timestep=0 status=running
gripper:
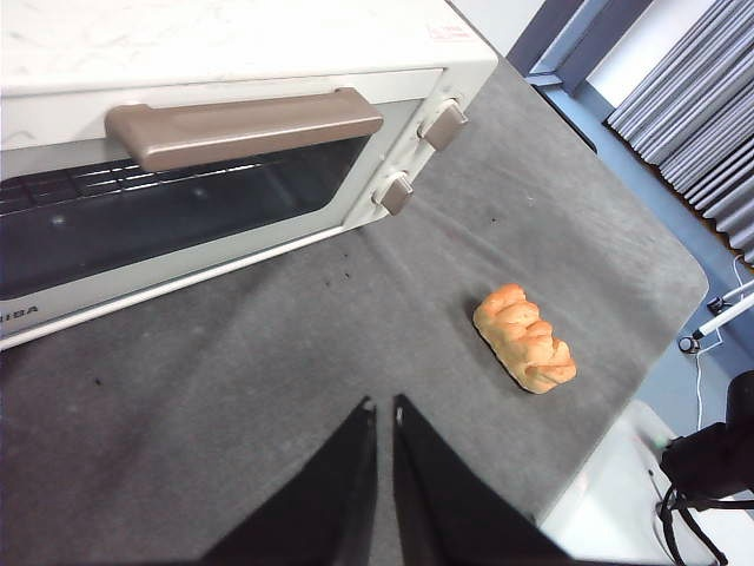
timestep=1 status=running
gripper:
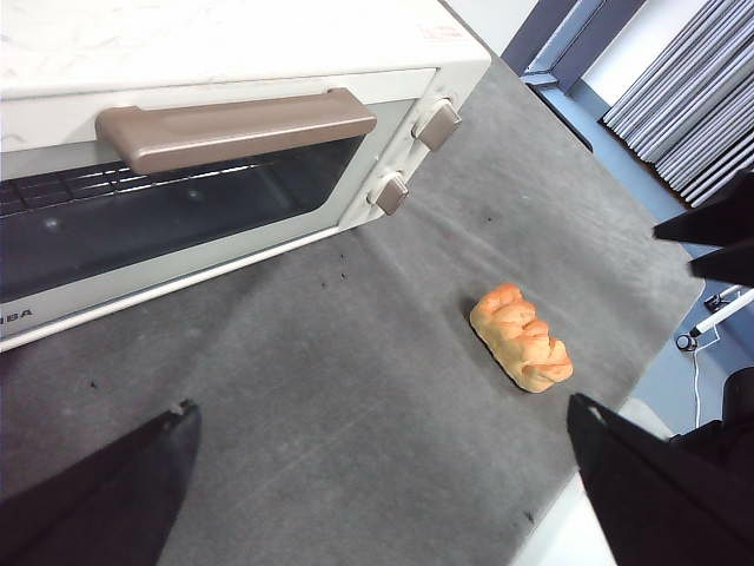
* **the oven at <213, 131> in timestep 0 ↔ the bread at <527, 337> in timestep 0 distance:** 35 centimeters.
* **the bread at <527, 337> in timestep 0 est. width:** 6 centimeters.
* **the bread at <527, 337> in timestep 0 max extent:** 10 centimeters.
